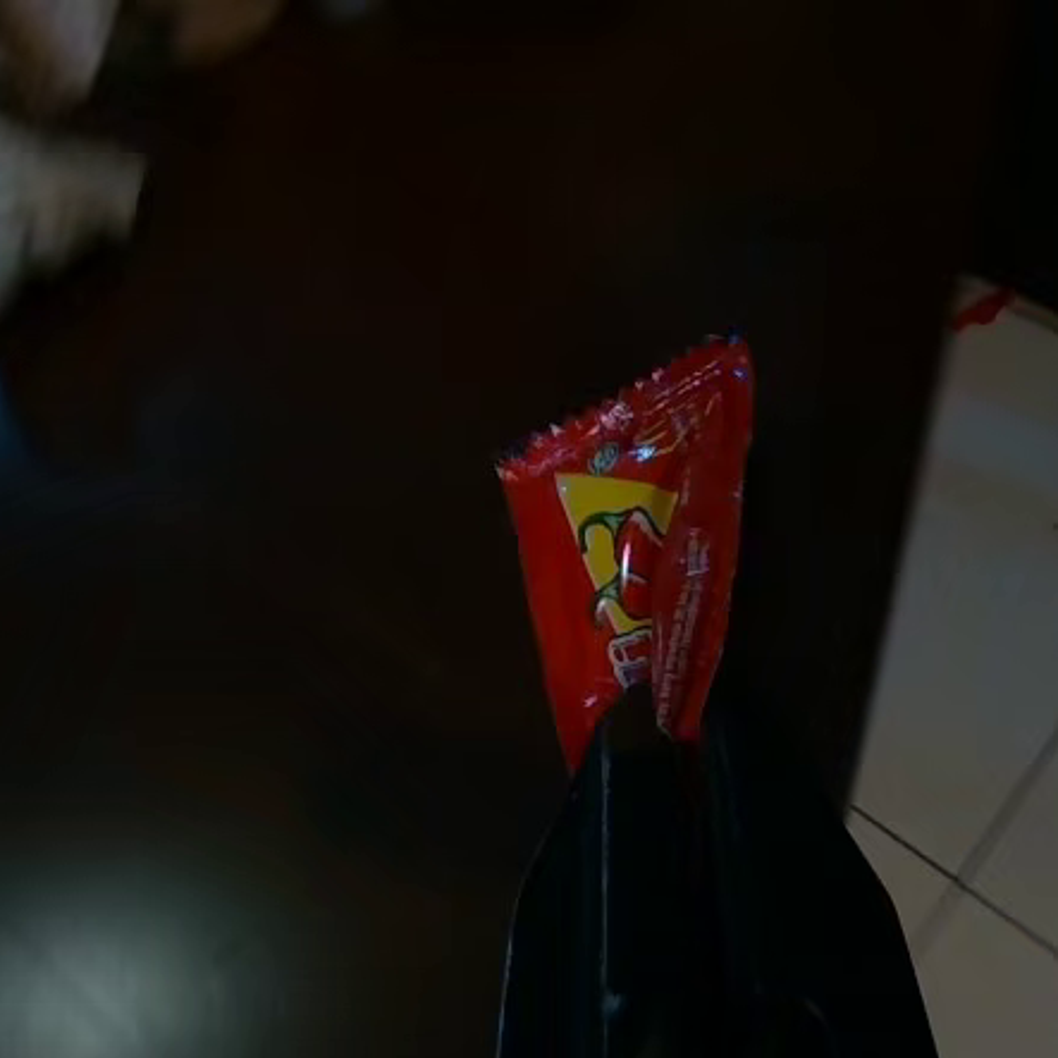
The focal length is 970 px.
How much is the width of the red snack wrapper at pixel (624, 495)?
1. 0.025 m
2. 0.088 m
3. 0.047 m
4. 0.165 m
1
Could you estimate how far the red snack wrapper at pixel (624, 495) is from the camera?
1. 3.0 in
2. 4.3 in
2
